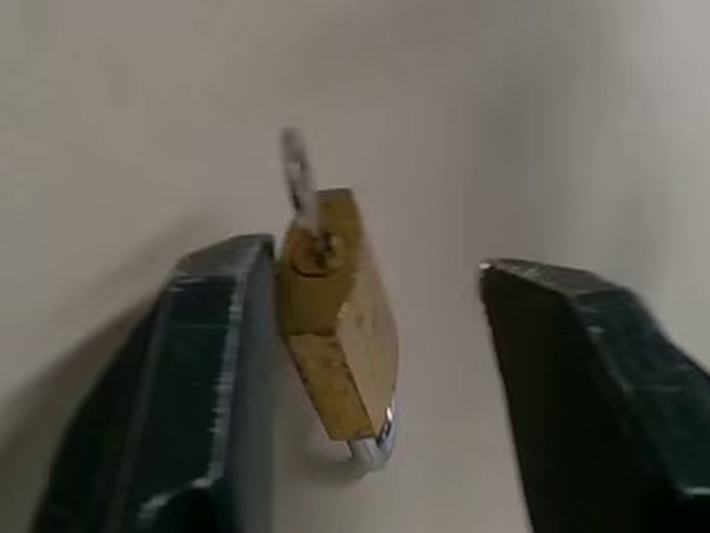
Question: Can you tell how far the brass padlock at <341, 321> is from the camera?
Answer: Roughly 105mm.

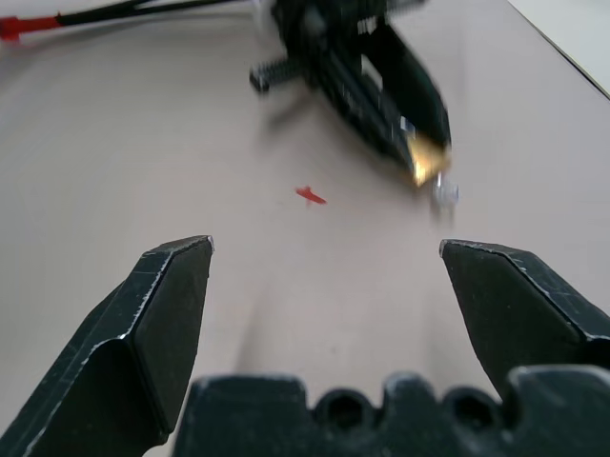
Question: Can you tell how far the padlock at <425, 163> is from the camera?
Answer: Roughly 182mm.

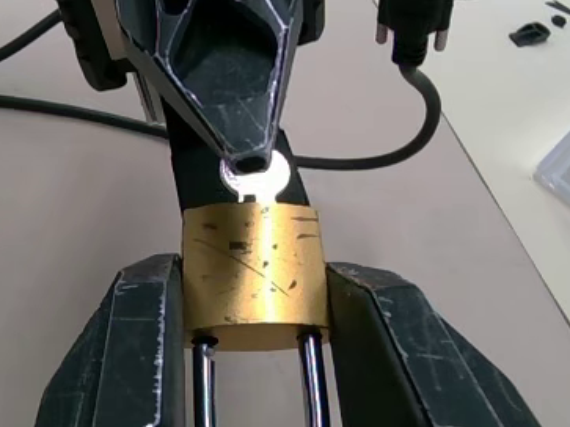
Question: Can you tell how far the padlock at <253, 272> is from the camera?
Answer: Roughly 94mm.

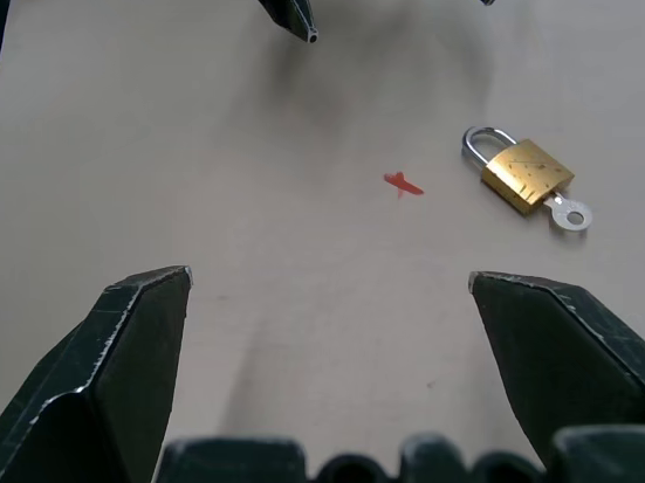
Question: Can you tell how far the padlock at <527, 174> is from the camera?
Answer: Roughly 172mm.

